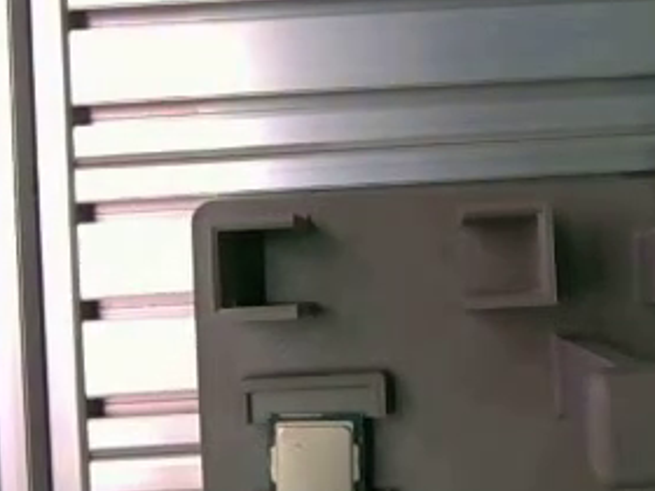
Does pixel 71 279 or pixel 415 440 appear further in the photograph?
pixel 71 279

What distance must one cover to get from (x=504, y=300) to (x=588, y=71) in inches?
4.36

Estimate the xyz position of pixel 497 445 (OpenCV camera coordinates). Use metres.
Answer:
(0.068, 0.080, 0.366)

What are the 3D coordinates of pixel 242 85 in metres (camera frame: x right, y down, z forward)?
(-0.034, -0.066, 0.389)

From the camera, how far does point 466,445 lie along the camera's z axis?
36.7 centimetres

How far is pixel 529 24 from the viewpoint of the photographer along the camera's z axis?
37.5 cm

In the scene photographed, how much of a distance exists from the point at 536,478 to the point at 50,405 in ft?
0.654

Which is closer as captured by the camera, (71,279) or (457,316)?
(457,316)

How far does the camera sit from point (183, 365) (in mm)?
389

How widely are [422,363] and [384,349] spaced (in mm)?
16

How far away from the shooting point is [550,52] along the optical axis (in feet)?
1.225

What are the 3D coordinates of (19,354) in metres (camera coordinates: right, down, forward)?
(-0.123, 0.044, 0.397)

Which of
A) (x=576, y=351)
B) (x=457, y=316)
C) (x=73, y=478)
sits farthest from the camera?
(x=73, y=478)

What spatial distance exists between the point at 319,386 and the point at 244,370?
3.2 centimetres

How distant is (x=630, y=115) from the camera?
1.211 ft

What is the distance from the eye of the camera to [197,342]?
0.384 metres

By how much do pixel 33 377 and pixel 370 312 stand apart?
0.463 ft

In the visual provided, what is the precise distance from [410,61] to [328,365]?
0.128 metres

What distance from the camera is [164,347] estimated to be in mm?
390

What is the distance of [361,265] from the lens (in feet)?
1.228

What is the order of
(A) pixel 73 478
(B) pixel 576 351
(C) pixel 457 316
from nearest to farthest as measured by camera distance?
(B) pixel 576 351 < (C) pixel 457 316 < (A) pixel 73 478

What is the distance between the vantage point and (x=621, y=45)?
370 millimetres

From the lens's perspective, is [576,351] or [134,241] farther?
[134,241]
